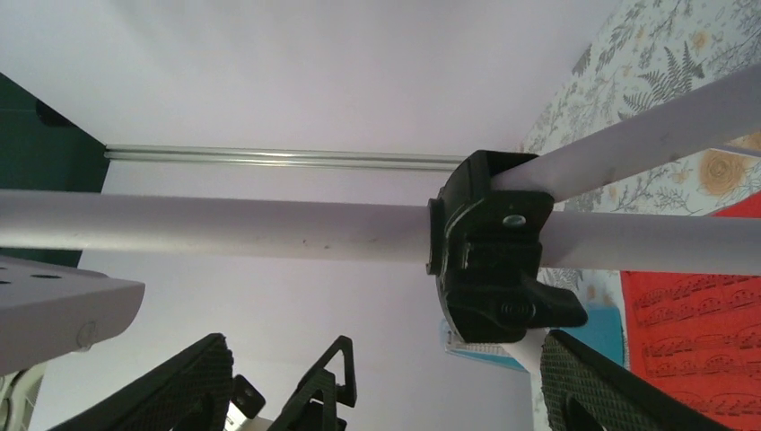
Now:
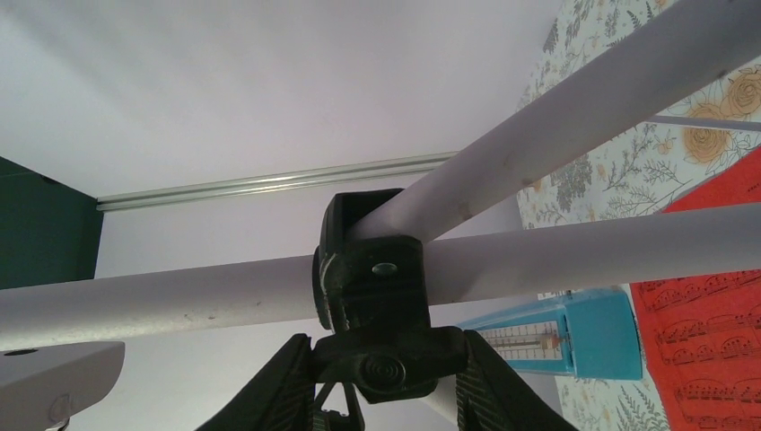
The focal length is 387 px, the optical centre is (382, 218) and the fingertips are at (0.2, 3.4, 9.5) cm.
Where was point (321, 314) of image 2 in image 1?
[435, 257]
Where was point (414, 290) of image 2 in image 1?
[531, 246]
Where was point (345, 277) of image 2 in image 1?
[476, 224]
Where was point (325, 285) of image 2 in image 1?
[453, 229]
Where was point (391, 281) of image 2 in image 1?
[511, 234]
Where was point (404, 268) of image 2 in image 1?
[529, 224]
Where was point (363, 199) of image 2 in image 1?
[500, 158]
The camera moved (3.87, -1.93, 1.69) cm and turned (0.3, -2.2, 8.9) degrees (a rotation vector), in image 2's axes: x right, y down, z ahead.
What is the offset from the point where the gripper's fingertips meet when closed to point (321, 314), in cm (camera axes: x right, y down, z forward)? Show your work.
Same point in image 1: (435, 257)
Lens distortion: small
With the camera's turn undone = (435, 257) rotated by (-0.3, 2.2, -8.9) degrees = (456, 249)
Disparity in x = 456 - 321 = 135 px
Pixels from centre = 456 - 382 = 74 px
Depth = (focal length × move right - pixels from centre × move ahead) / disparity = (387 × 3.87 - 74 × 1.69) / 135 = (1497.69 - 125.06) / 135 = 1372.63 / 135 = 10.2 cm
Right of the camera = (x - centre x) × depth / focal length = (321 - 382) × 10.2 / 387 = -1.6 cm
Down from the camera = (y - centre y) × depth / focal length = (314 - 218) × 10.2 / 387 = 2.5 cm
Offset = (right, down, depth) - fingertips = (-1.6, 2.5, 10.2) - (0.2, 3.4, 9.5) = (-1.8, -0.9, 0.7) cm
Between the fingers? maybe
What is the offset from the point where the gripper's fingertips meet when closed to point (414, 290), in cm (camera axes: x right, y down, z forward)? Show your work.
Same point in image 1: (531, 246)
Lens distortion: small
With the camera's turn undone = (531, 246) rotated by (-0.3, 2.2, -8.9) degrees = (551, 224)
Disparity in x = 551 - 414 = 137 px
Pixels from centre = 551 - 382 = 169 px
Depth = (focal length × move right - pixels from centre × move ahead) / disparity = (387 × 3.87 - 169 × 1.69) / 137 = (1497.69 - 285.61) / 137 = 1212.08 / 137 = 8.8 cm
Right of the camera = (x - centre x) × depth / focal length = (414 - 382) × 8.8 / 387 = 0.7 cm
Down from the camera = (y - centre y) × depth / focal length = (290 - 218) × 8.8 / 387 = 1.6 cm
Offset = (right, down, depth) - fingertips = (0.7, 1.6, 8.8) - (0.2, 3.4, 9.5) = (0.5, -1.8, -0.7) cm
Between the fingers? no
